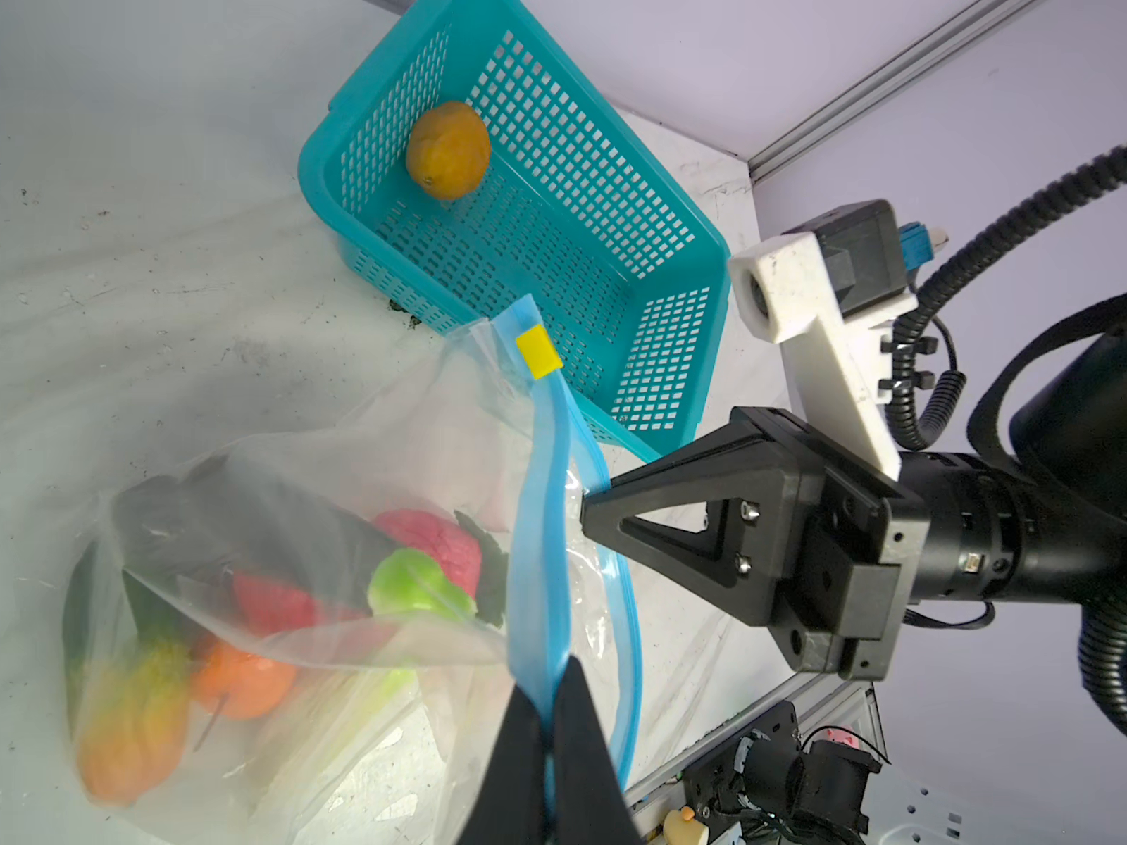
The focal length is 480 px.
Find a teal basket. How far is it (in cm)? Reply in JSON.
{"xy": [708, 241], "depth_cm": 49.4}
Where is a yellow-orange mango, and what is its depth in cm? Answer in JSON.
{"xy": [449, 150], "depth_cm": 38.8}
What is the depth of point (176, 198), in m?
0.33
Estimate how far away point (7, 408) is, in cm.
26.6
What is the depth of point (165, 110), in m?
0.33
